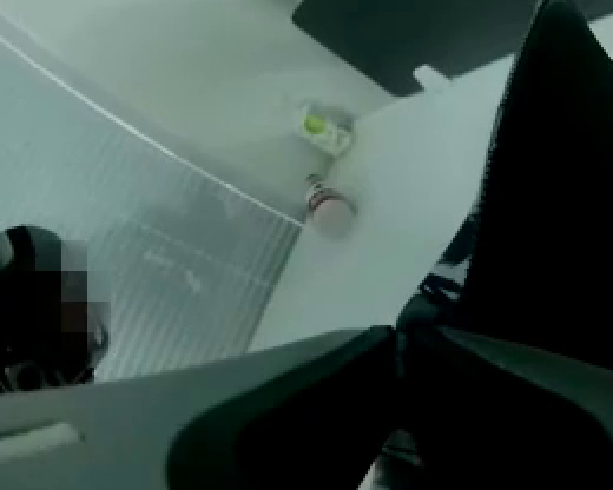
Operator: For this photo, is pixel (284, 137) or pixel (453, 83) closer to the camera?
Robot: pixel (453, 83)
Operator: Is it the case that pixel (109, 363) lies farther from the camera than pixel (479, 22)? Answer yes or no.
Robot: yes
Operator: What's the straight distance from pixel (206, 93) over to pixel (97, 137)? Report lengths in centimeters. No need to be exact. Say it as you would aloud.
Robot: twenty-three centimetres
Operator: Pixel (97, 137) is less than 100 centimetres from camera, true? Answer yes or no.
Robot: yes
Operator: Distance of pixel (206, 93) from camera < 30 centimetres? Answer yes or no.
Robot: no
Operator: Is it more than 40 centimetres from the camera to pixel (126, 234)? Answer yes or no.
Robot: yes
